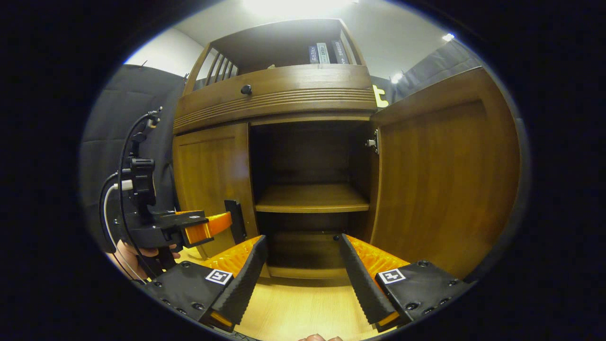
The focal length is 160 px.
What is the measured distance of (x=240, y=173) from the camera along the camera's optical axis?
12.62 inches

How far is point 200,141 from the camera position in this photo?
31.5 cm

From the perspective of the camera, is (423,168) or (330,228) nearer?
(423,168)

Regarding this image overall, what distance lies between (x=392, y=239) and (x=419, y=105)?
0.24 metres

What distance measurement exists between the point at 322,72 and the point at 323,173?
455 millimetres

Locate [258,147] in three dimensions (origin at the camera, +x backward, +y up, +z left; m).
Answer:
(-0.395, 0.084, 0.125)

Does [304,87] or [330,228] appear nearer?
[304,87]

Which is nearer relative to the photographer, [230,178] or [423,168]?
[423,168]

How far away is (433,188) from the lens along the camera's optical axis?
0.13 metres

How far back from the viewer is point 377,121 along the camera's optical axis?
26.1 cm

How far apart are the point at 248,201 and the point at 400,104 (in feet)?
1.21

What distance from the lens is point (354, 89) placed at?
267 millimetres

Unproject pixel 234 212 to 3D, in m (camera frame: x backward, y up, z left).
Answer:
(-0.304, -0.098, 0.156)

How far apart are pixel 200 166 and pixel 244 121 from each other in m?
0.17

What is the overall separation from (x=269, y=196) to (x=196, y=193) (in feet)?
0.71

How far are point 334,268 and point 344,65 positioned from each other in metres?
0.65

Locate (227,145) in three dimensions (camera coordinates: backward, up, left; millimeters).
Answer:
(-313, 75, 178)

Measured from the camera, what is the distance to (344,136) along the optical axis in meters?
0.61

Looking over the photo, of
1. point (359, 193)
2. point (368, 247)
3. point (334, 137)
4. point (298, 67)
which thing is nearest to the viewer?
point (368, 247)

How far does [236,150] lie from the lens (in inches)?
12.32

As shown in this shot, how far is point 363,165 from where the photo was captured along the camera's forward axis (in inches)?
15.31

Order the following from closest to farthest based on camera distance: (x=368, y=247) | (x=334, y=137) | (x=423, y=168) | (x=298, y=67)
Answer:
(x=368, y=247), (x=423, y=168), (x=298, y=67), (x=334, y=137)

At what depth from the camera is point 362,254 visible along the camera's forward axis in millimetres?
102
